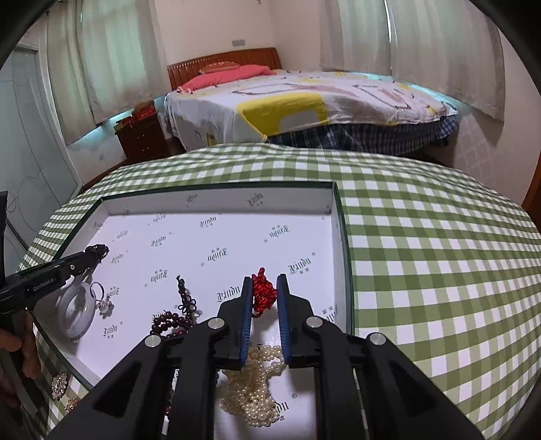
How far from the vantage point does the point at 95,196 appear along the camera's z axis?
0.346 meters

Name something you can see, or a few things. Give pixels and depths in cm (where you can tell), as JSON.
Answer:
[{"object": "red knotted cord ornament", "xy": [263, 294]}, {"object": "small ring charm", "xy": [103, 301]}, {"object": "shallow white tray", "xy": [338, 217], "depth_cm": 15.2}, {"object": "dark red bead bracelet", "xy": [169, 321]}, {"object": "pearl strand", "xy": [257, 396]}, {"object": "pale bangle", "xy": [76, 314]}]

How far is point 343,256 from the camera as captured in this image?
0.425ft

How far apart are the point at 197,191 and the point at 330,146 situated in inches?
15.27

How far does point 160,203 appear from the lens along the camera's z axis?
0.231 m

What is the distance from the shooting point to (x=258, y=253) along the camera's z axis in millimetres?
175

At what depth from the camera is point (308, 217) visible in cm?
19.7

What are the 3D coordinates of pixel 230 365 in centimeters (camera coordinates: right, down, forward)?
(-1.2, 4.6, 6.1)

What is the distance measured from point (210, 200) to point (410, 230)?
21.1 cm

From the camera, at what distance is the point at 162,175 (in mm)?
321

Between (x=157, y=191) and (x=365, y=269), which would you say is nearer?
(x=365, y=269)

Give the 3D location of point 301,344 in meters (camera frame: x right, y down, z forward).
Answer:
(0.014, 0.041, 0.067)

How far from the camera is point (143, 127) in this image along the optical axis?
1571 millimetres

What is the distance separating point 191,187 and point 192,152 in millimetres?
214

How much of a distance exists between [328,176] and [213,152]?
23.8cm

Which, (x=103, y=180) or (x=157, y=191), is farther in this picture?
(x=103, y=180)

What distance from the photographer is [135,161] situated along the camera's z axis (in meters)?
1.735

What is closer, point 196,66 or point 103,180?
point 103,180
